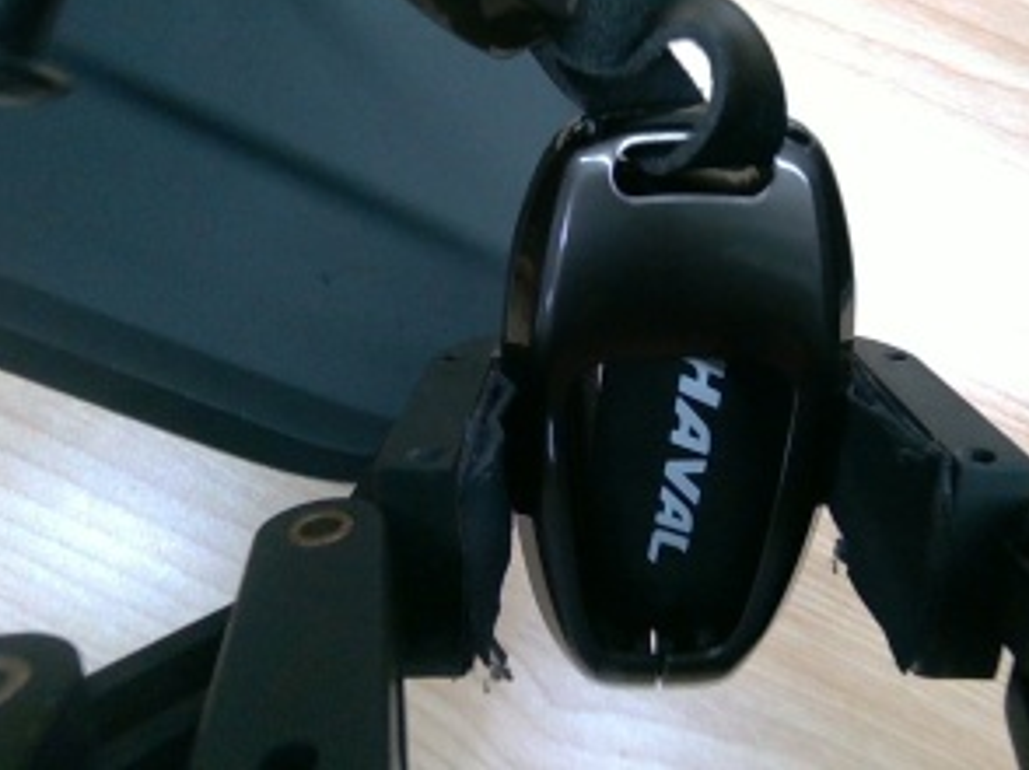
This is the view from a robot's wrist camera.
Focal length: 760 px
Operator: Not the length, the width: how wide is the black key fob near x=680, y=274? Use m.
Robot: 0.038 m
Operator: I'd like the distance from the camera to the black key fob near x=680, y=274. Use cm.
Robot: 9.0 cm
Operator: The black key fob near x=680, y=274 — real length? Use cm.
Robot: 6.8 cm
